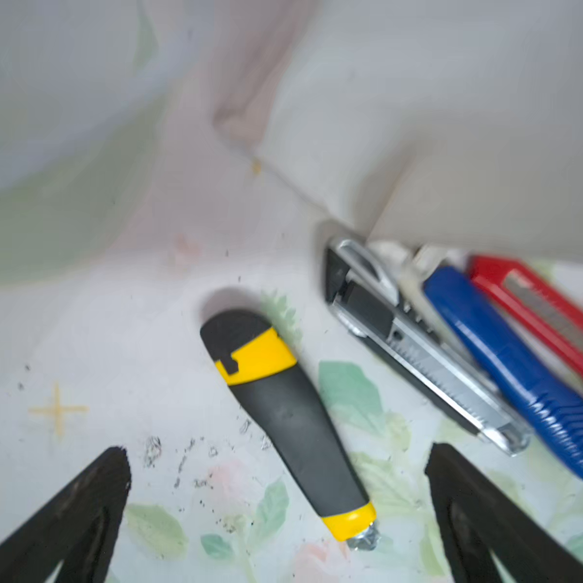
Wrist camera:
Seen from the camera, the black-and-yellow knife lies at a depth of seventeen centimetres.
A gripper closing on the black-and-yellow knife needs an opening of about three centimetres.
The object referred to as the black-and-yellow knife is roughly fifteen centimetres long.
